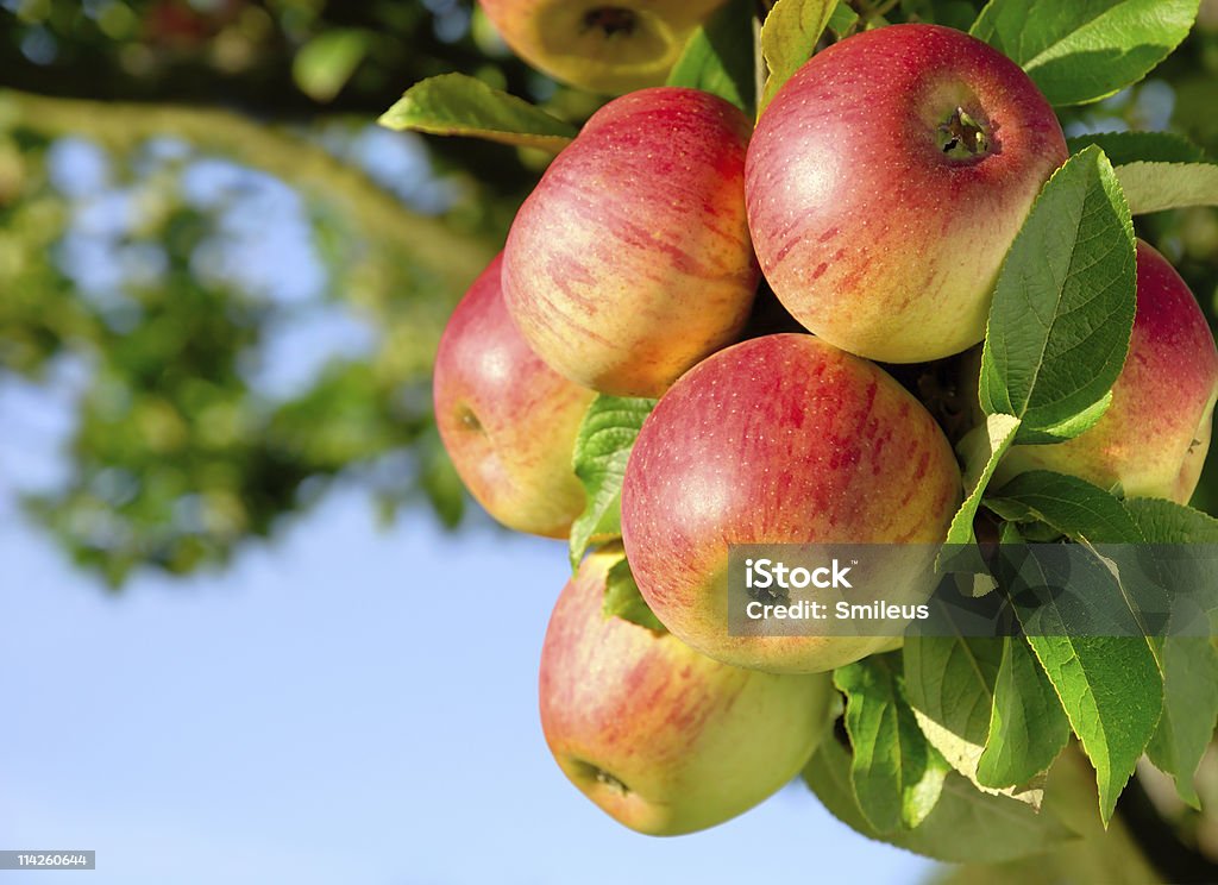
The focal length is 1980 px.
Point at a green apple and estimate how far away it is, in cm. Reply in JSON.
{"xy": [666, 716], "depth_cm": 50.2}
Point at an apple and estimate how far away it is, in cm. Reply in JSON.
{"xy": [897, 188], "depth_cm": 40.2}
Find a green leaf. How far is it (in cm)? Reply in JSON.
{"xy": [1062, 306], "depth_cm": 40.6}
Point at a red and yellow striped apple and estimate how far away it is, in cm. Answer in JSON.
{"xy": [779, 485], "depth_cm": 40.7}
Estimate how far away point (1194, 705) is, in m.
0.420
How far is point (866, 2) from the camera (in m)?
0.480
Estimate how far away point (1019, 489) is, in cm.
41.8
